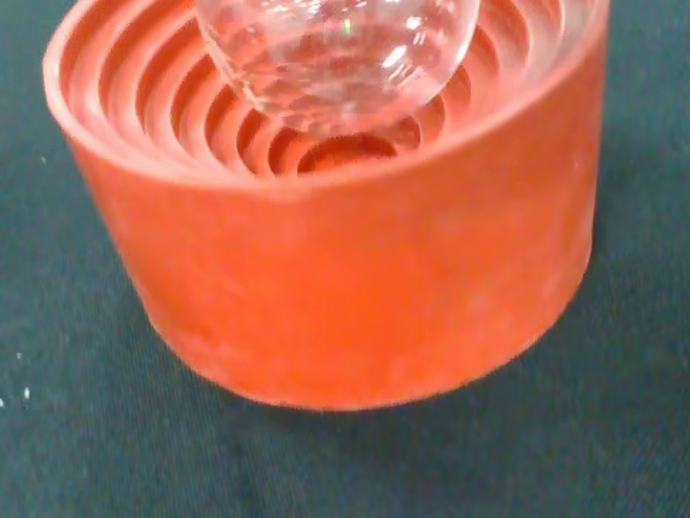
The spot at [602, 427] is how far from the round-bottom flask located at [340, 6]? (Unit: cm) Return JSON. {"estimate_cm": 7.9}
The spot at [342, 436] is how far from the spot at [107, 157]? (Unit: cm) Return JSON. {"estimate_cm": 5.9}
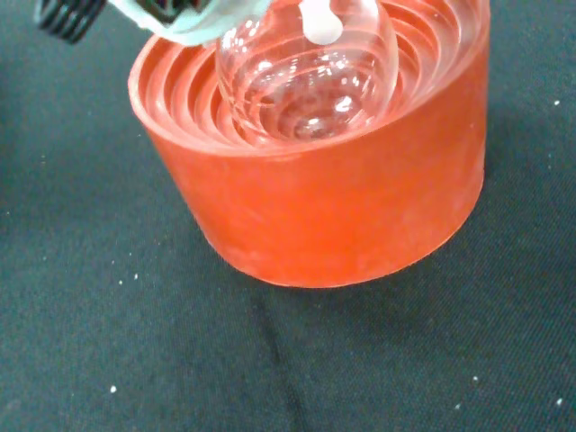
The round-bottom flask located at [306, 85] is how far from the spot at [117, 305]? (Unit: cm) Return JSON. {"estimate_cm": 8.4}
The spot at [515, 402] is how far from the spot at [414, 167]? (Unit: cm) Return JSON. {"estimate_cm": 5.5}
